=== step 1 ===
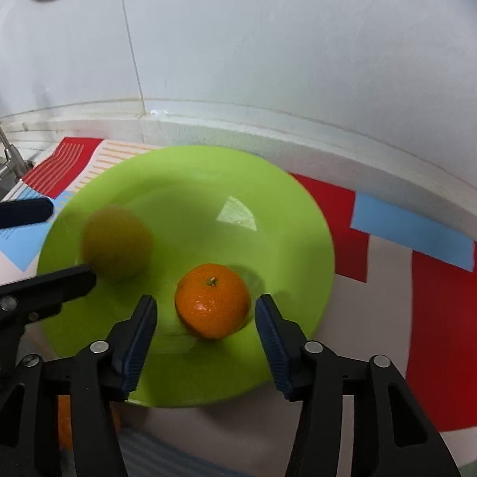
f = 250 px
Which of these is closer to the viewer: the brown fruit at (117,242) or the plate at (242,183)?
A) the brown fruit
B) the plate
A)
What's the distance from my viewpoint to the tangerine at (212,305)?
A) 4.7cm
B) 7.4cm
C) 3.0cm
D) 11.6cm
D)
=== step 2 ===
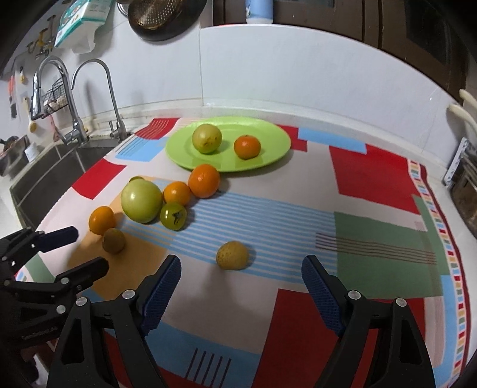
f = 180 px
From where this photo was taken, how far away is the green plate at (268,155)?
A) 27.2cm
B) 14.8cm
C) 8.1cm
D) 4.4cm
A)
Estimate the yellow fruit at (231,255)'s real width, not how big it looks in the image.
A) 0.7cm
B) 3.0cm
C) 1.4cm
B)
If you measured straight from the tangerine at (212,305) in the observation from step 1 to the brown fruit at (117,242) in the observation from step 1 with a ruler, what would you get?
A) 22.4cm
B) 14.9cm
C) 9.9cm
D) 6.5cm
D)
